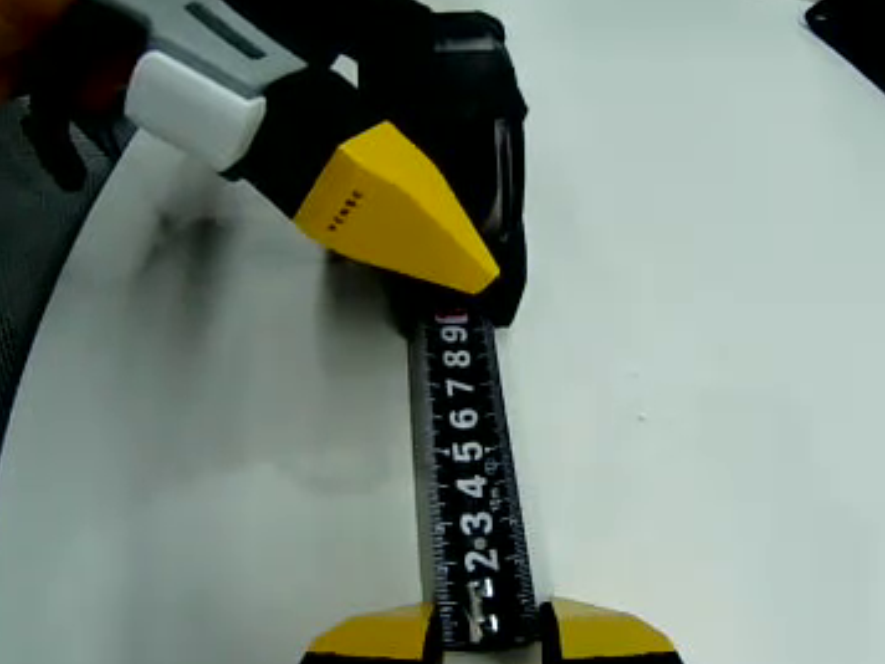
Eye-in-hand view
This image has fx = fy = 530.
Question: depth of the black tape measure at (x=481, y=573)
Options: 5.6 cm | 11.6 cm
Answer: 11.6 cm

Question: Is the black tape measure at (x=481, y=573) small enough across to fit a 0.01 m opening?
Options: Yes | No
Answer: No

